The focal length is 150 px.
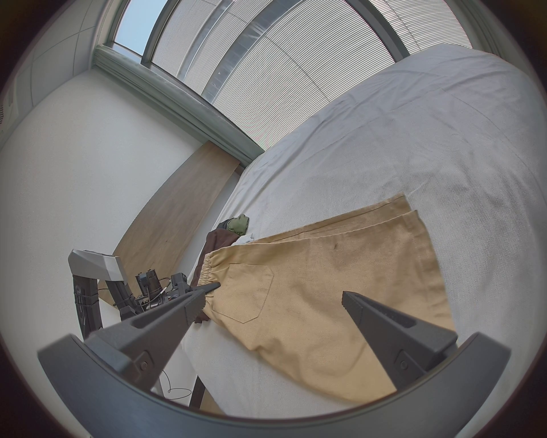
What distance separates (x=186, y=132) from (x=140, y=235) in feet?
3.502

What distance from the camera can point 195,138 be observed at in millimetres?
1243

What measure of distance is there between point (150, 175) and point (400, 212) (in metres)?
1.354

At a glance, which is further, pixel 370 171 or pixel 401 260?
pixel 370 171

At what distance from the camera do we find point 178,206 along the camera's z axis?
93.6 cm

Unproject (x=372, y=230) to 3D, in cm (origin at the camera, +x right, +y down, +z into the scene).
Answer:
(14.4, 1.6, 19.0)

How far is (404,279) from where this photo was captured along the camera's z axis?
0.125 m

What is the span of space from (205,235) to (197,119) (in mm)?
1016

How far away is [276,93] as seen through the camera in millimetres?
908

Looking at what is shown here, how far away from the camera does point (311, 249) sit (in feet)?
0.855

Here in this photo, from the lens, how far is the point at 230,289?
12.67 inches

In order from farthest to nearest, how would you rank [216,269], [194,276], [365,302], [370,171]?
1. [194,276]
2. [216,269]
3. [370,171]
4. [365,302]

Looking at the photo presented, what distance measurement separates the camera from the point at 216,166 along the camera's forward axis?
4.056 ft

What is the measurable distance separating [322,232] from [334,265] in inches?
3.01

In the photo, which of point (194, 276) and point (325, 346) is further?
point (194, 276)

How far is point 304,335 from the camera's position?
0.543 feet

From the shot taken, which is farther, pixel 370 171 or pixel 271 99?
pixel 271 99

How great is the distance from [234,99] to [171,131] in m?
0.667

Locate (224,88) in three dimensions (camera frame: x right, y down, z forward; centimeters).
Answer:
(-39.5, -107.3, 92.9)

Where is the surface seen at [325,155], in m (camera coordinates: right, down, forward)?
(0.165, -0.203, 0.432)

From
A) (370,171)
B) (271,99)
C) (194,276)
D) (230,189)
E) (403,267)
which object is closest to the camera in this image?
(403,267)

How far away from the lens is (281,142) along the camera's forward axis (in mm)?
1004

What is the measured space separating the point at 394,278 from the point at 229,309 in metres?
0.291
